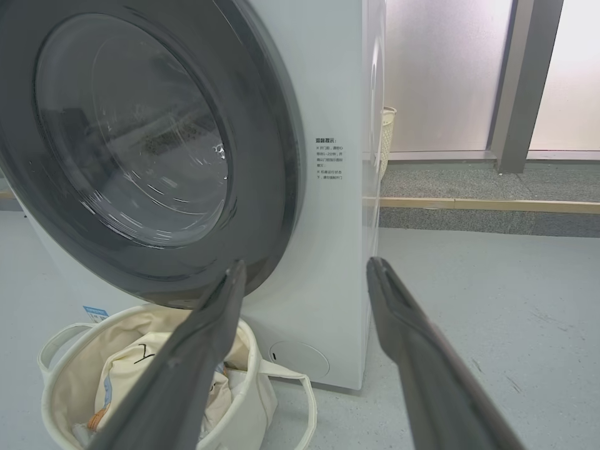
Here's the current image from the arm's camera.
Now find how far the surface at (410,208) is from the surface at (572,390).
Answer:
Roughly 619 mm
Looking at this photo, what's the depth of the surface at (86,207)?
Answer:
Roughly 502 mm
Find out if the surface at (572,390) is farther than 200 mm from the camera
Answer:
Yep
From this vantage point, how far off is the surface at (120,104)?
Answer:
Roughly 432 mm
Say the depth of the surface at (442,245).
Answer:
Roughly 963 mm
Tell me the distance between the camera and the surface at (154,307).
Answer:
Roughly 544 mm
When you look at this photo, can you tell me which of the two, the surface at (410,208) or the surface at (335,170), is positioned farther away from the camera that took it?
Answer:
The surface at (410,208)
